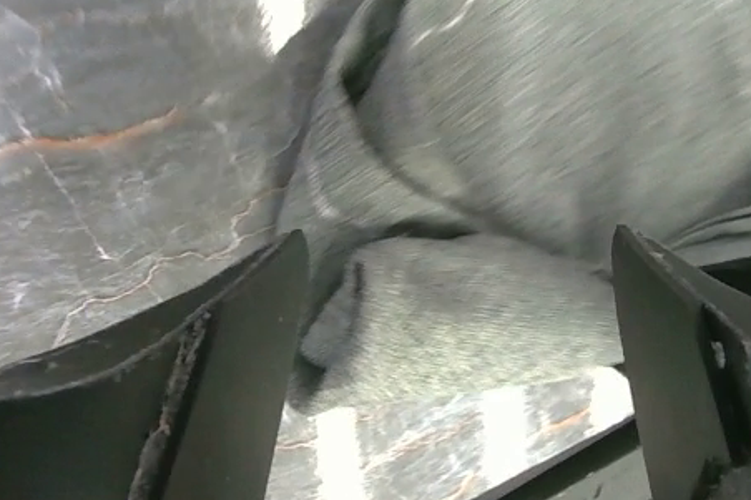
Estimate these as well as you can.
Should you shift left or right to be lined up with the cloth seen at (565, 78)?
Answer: right
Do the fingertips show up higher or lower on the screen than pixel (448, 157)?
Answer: lower
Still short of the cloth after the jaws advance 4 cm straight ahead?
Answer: yes
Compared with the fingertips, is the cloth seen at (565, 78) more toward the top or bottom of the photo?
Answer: top
